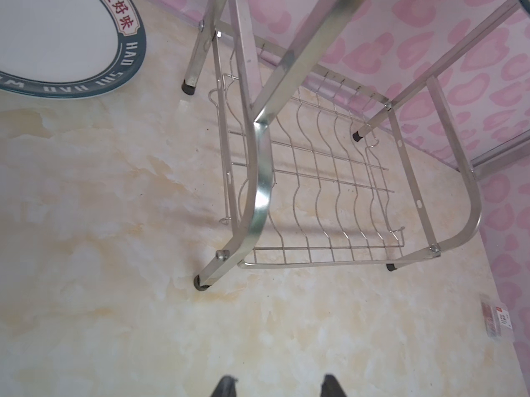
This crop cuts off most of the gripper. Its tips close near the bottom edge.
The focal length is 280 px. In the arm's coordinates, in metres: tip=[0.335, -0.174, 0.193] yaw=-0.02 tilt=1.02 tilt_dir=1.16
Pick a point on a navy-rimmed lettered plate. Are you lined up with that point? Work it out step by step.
Navy-rimmed lettered plate: pixel (49, 39)
Where the gripper would land if lowered vertically: (156, 382)
Gap right in the picture ~ -0.150 m
Gap up in the picture ~ 0.285 m
Picture right, in the arm's axes = (cos(yaw), sin(yaw)) = (cos(-0.02), sin(-0.02)) = (1.000, -0.020)
Picture up, in the arm's axes = (-sin(yaw), cos(yaw)) = (0.020, 1.000)
Move = gap right * picture right + gap up * picture up = -0.150 * (1.000, -0.020) + 0.285 * (0.020, 1.000) = (-0.144, 0.288) m
New position = tip + move = (0.335, -0.174) + (-0.144, 0.288) = (0.191, 0.114) m
Length of the move = sqrt((-0.144)**2 + 0.288**2) = 0.322 m
Lined up (within 0.02 m)? 0.322 >= 0.02, so no
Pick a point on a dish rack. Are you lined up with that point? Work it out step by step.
Dish rack: pixel (283, 166)
Where the gripper would land if lowered vertically: (156, 382)
Gap right in the picture ~ 0.125 m
Gap up in the picture ~ 0.254 m
Picture right, in the arm's axes = (cos(yaw), sin(yaw)) = (cos(-0.02), sin(-0.02)) = (1.000, -0.020)
Picture up, in the arm's axes = (-sin(yaw), cos(yaw)) = (0.020, 1.000)
Move = gap right * picture right + gap up * picture up = 0.125 * (1.000, -0.020) + 0.254 * (0.020, 1.000) = (0.130, 0.252) m
New position = tip + move = (0.335, -0.174) + (0.130, 0.252) = (0.465, 0.078) m
Length of the move = sqrt(0.130**2 + 0.252**2) = 0.284 m
Lined up (within 0.02 m)? 0.284 >= 0.02, so no
